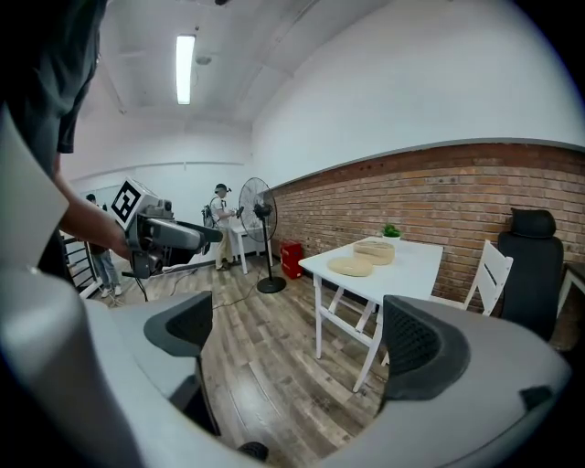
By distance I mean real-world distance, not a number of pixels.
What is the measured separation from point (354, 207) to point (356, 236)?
0.939 ft

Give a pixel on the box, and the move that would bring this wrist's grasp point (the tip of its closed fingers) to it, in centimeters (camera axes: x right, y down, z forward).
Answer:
(376, 250), offset (41.4, 5.5, 50.9)

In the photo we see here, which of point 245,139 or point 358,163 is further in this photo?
point 245,139

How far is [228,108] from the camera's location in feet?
7.04

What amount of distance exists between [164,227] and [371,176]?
1385 millimetres

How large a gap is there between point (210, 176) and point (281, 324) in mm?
2946

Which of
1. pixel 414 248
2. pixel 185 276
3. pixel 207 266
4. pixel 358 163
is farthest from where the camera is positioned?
pixel 207 266

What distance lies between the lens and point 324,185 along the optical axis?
1598mm

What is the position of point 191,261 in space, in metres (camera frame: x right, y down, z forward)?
(-2.121, 0.689, 2.477)

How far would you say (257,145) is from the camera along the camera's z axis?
2731 mm

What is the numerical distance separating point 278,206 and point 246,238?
114.4 centimetres

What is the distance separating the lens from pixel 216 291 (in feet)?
5.76

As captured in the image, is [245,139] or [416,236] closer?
[416,236]

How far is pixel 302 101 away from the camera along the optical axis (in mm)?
1437

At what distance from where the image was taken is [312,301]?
149.2 centimetres

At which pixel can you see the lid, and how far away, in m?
(352, 267), 0.608 m

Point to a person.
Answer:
[219, 209]

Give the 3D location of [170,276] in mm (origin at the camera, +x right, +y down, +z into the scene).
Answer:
(-2395, 931, 2107)

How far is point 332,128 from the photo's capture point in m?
1.20

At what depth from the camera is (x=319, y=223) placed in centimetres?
174.9
